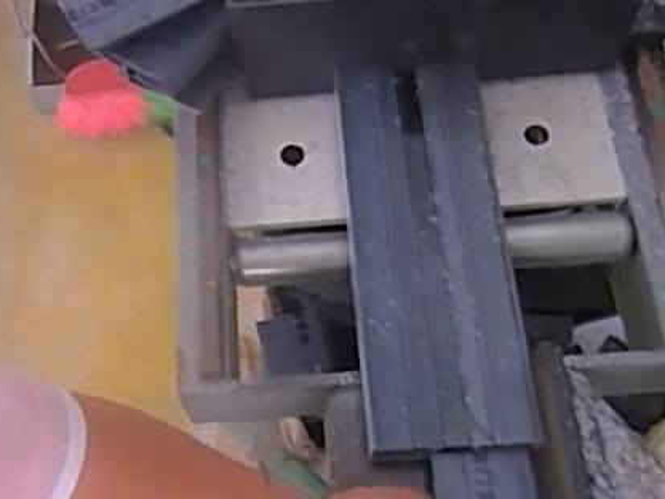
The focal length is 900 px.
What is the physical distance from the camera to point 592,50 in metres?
0.721

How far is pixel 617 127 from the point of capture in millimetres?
731

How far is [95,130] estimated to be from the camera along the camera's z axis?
1674mm

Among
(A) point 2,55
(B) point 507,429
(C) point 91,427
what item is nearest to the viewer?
(C) point 91,427

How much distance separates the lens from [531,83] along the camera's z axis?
74.9 centimetres

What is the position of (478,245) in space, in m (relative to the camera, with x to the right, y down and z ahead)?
(0.104, -0.003, 0.643)

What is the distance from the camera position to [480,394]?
0.600 meters

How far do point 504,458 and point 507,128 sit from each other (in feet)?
0.894

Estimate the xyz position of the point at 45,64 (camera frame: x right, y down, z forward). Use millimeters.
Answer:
(-520, -335, 1606)

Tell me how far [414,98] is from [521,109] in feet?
0.301

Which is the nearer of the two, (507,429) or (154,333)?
(507,429)

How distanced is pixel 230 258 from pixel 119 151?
3.376 ft

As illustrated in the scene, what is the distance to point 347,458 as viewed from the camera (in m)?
0.618

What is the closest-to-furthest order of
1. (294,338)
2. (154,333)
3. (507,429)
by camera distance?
(507,429) → (294,338) → (154,333)

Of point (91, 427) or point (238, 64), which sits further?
point (238, 64)

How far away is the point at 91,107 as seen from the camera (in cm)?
162.2

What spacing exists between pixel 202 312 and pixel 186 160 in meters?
0.134

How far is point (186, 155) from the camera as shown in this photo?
2.317 feet

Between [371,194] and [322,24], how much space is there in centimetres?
12.9

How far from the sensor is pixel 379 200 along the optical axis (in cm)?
66.4

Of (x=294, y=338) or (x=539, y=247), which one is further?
(x=294, y=338)

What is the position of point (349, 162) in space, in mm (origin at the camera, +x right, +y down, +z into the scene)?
(13, -66, 686)

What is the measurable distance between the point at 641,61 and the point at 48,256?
104.8 centimetres
